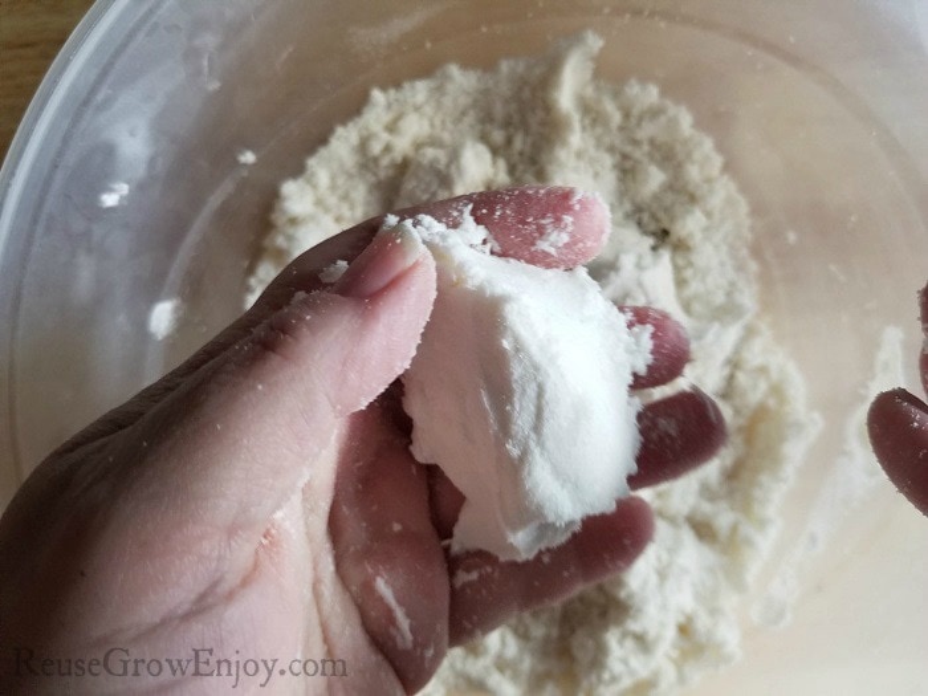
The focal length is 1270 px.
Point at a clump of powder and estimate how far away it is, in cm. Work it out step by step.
Position in the image: (520, 393)
Endpoints: (467, 212), (557, 544)
Size in the image = √((557 − 467)² + (544 − 212)²) = 344 px
Real size ≈ 6.5 cm
Depth = focal length × real size ÷ size in the image = 1270 × 6.5 ÷ 344 = 24.0 cm
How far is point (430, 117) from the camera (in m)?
0.308
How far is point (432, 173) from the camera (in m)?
0.301
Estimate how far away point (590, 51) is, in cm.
30.8
